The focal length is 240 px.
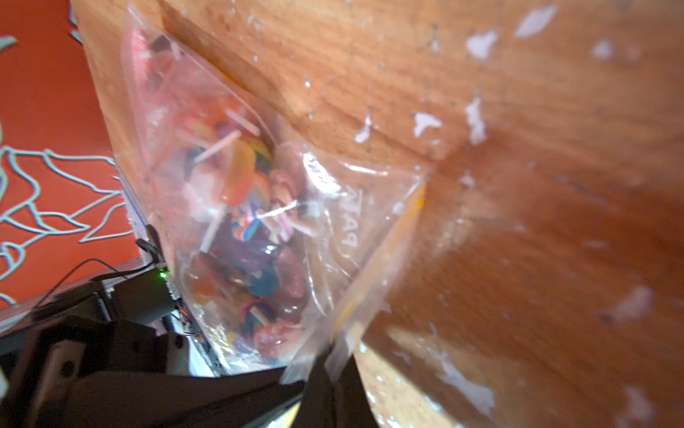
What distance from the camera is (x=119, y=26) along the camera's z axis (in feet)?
0.665

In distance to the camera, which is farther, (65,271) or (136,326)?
(65,271)

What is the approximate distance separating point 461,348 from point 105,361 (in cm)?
15.2

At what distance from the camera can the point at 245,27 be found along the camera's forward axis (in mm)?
94

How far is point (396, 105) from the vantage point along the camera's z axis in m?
0.063

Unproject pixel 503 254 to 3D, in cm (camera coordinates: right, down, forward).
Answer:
(3.9, 1.0, 5.5)

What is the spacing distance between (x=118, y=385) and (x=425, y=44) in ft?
0.463

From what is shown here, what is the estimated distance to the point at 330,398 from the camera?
6.4 cm

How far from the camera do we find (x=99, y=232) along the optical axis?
523 millimetres

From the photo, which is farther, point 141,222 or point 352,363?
point 141,222

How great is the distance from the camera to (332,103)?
3.00 inches

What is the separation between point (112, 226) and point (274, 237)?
0.645 meters

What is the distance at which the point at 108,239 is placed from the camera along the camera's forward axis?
0.541 metres

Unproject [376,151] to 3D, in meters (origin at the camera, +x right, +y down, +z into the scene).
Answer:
(0.012, -0.016, 0.070)

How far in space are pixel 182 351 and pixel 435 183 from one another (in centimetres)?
16.7

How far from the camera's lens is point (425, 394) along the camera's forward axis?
0.274ft

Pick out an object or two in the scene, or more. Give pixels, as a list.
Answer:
- ziploc bag (259,222)

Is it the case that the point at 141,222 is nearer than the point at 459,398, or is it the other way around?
the point at 459,398
